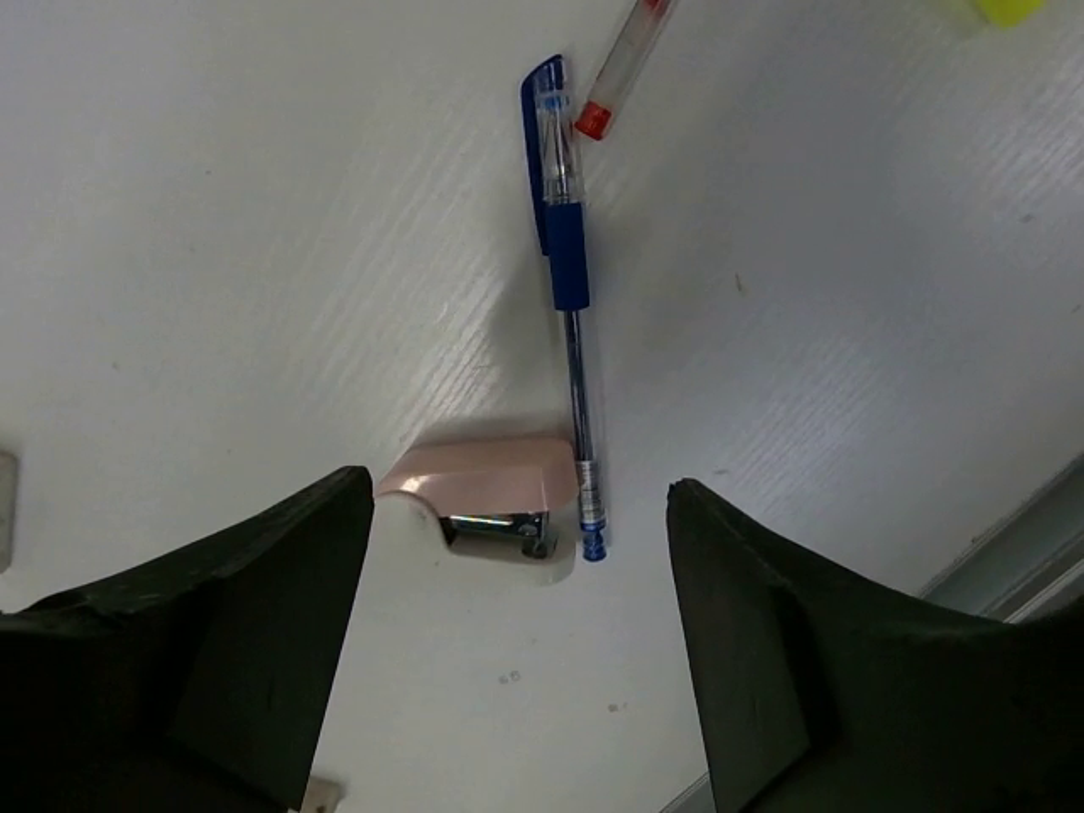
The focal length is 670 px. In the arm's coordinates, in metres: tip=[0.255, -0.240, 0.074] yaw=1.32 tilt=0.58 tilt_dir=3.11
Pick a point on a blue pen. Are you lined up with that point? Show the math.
Blue pen: pixel (544, 97)
Going straight down, the gripper lands at: (553, 404)
Offset right in the picture ≈ -0.002 m
Offset up in the picture ≈ 0.087 m
Picture right, in the arm's axes = (cos(yaw), sin(yaw)) = (cos(1.32), sin(1.32)) = (0.248, 0.969)
Picture up, in the arm's axes = (-sin(yaw), cos(yaw)) = (-0.969, 0.248)
Move = offset right · picture right + offset up · picture up = -0.002 · (0.248, 0.969) + 0.087 · (-0.969, 0.248) = (-0.085, 0.020) m
Goal = tip + move = (0.255, -0.240) + (-0.085, 0.020) = (0.170, -0.220) m
Distance to move = √((-0.085)² + 0.020²) = 0.087 m
Lined up (within 0.02 m)? 0.087 ≥ 0.02, so no
